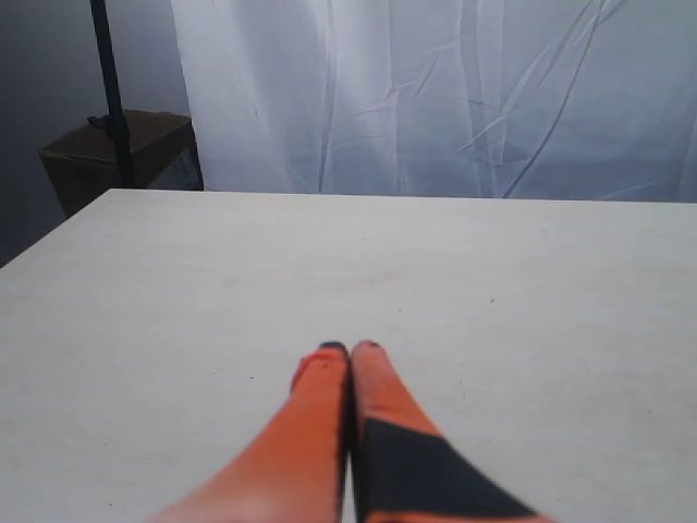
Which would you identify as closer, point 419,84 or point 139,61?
point 419,84

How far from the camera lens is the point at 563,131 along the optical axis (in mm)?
784

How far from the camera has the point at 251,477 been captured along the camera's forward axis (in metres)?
0.067

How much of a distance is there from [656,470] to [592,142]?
1.842 ft

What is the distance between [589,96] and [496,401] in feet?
1.775

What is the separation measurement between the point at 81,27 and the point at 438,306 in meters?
0.827

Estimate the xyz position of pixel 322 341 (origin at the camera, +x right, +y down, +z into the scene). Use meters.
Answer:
(-0.020, 0.087, 0.445)

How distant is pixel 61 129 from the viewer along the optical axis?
3.388 feet

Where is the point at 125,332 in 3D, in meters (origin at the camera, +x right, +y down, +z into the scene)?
(-0.189, 0.082, 0.462)

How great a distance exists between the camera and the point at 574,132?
783 mm

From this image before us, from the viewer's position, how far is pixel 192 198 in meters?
0.722

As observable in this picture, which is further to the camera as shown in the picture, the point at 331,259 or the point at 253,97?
the point at 253,97

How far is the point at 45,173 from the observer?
108.1 centimetres

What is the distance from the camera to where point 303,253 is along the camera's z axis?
1.904 feet

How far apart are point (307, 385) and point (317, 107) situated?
2.429 feet

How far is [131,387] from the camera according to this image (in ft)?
1.320

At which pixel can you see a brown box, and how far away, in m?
[114,153], 0.865 m

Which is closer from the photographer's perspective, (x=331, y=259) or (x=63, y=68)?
(x=331, y=259)
